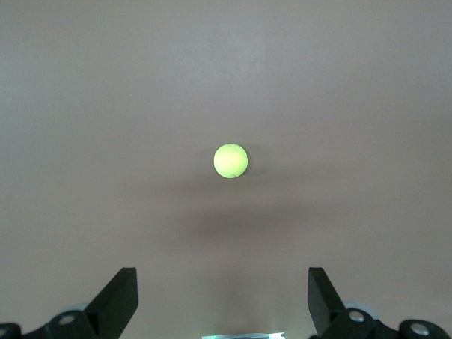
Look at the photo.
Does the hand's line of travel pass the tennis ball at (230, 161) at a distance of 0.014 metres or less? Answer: No
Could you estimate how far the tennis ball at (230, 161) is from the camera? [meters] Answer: 0.538
